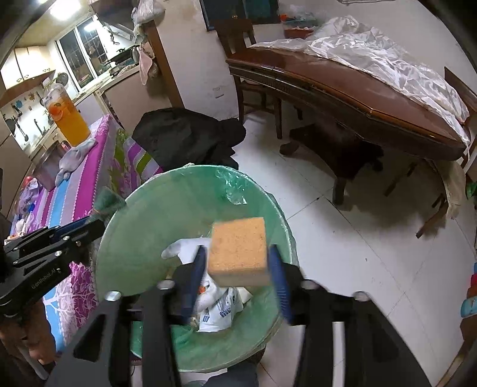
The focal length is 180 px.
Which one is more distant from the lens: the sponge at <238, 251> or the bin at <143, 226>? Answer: The bin
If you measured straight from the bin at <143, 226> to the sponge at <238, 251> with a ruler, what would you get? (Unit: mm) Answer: 206 mm
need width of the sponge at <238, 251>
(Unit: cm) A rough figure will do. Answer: 4 cm
